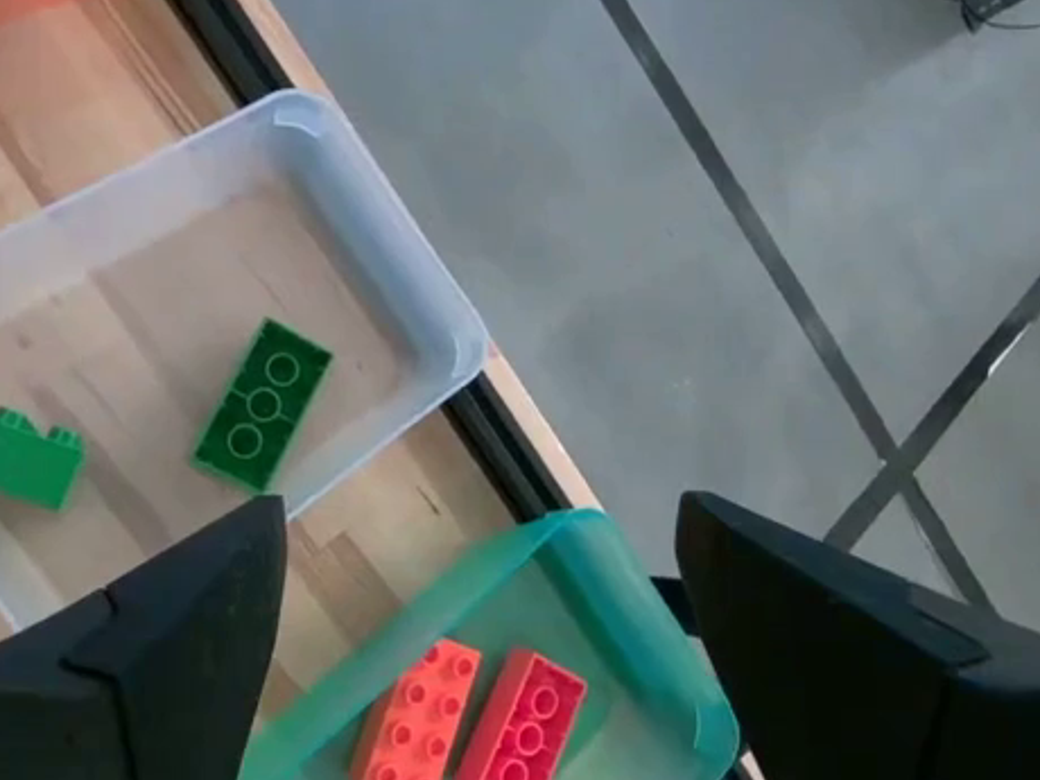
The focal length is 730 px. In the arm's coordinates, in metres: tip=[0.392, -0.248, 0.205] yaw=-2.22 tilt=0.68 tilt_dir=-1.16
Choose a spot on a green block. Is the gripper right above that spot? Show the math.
Green block: at (258, 414)
Going straight down, the gripper lands at: (253, 547)
Offset right in the image ~ -0.004 m
Offset up in the image ~ 0.050 m
Image right, in the arm's axes = (cos(yaw), sin(yaw)) = (cos(-2.22), sin(-2.22)) = (-0.605, -0.797)
Image up, in the arm's axes = (-sin(yaw), cos(yaw)) = (0.797, -0.605)
Move = offset right * image right + offset up * image up = -0.004 * (-0.605, -0.797) + 0.050 * (0.797, -0.605) = (0.042, -0.027) m
Target = tip + move = (0.392, -0.248) + (0.042, -0.027) = (0.434, -0.275) m
Distance to move = sqrt(0.042**2 + (-0.027)**2) = 0.050 m
Lined up (within 0.02 m)? 0.050 >= 0.02, so no
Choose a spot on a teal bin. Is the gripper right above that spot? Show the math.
Teal bin: at (550, 591)
Going straight down, the gripper lands at: (253, 547)
Offset right in the image ~ 0.141 m
Offset up in the image ~ -0.019 m
Image right, in the arm's axes = (cos(yaw), sin(yaw)) = (cos(-2.22), sin(-2.22)) = (-0.605, -0.797)
Image up, in the arm's axes = (-sin(yaw), cos(yaw)) = (0.797, -0.605)
Move = offset right * image right + offset up * image up = 0.141 * (-0.605, -0.797) + (-0.019) * (0.797, -0.605) = (-0.100, -0.101) m
Target = tip + move = (0.392, -0.248) + (-0.100, -0.101) = (0.292, -0.349) m
Distance to move = sqrt((-0.100)**2 + (-0.101)**2) = 0.142 m
Lined up (within 0.02 m)? 0.142 >= 0.02, so no
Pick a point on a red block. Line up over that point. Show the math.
Red block: at (525, 724)
Going straight down, the gripper lands at: (253, 547)
Offset right in the image ~ 0.116 m
Offset up in the image ~ -0.073 m
Image right, in the arm's axes = (cos(yaw), sin(yaw)) = (cos(-2.22), sin(-2.22)) = (-0.605, -0.797)
Image up, in the arm's axes = (-sin(yaw), cos(yaw)) = (0.797, -0.605)
Move = offset right * image right + offset up * image up = 0.116 * (-0.605, -0.797) + (-0.073) * (0.797, -0.605) = (-0.128, -0.048) m
Target = tip + move = (0.392, -0.248) + (-0.128, -0.048) = (0.264, -0.296) m
Distance to move = sqrt((-0.128)**2 + (-0.048)**2) = 0.137 m
Lined up to begin with (within 0.02 m)? 0.137 >= 0.02, so no
